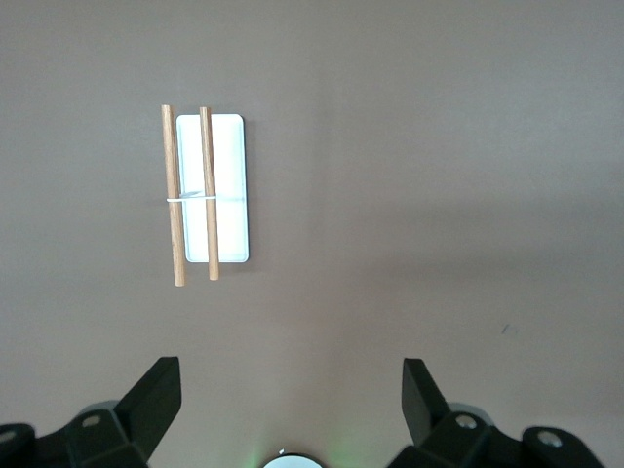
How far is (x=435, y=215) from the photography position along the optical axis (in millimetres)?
626

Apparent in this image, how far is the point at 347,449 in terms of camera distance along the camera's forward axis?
709 millimetres

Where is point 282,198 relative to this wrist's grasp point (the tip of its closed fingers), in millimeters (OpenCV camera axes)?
(-44, -128, 461)

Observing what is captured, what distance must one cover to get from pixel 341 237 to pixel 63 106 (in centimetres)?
50.0

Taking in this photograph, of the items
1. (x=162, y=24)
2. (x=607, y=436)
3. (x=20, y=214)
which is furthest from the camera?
(x=607, y=436)

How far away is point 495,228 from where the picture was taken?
62.7cm

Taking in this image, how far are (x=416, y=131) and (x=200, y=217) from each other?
38.0cm

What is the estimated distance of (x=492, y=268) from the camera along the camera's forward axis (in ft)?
2.098

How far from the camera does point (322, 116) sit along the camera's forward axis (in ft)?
1.971

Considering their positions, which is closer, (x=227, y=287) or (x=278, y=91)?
(x=278, y=91)

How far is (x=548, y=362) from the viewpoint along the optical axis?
2.193ft

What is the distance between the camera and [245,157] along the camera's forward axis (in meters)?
0.614

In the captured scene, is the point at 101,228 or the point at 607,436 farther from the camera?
the point at 607,436

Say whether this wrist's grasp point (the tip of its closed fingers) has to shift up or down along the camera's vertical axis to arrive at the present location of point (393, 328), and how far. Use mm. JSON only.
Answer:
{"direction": "down", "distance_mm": 96}

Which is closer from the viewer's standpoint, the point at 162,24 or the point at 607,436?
the point at 162,24

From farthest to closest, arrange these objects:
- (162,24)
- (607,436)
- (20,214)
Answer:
(607,436) → (20,214) → (162,24)

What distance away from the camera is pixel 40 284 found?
0.662 meters

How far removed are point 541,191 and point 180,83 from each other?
1.997ft

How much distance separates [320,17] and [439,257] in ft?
1.404

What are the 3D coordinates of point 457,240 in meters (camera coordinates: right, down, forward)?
(0.239, 0.004, 0.632)

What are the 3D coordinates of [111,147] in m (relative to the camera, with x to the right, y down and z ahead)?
(-0.335, -0.149, 0.617)

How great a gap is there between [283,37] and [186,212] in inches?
12.47

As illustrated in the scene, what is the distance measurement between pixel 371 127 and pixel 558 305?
17.51 inches

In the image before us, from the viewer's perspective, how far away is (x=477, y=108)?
23.36 inches

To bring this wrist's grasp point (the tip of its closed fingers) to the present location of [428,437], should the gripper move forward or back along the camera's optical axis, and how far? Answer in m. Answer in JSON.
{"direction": "back", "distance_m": 0.063}

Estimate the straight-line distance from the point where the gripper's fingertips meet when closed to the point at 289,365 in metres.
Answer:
0.543

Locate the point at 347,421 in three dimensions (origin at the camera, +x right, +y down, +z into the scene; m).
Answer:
(0.060, 0.341, 0.698)
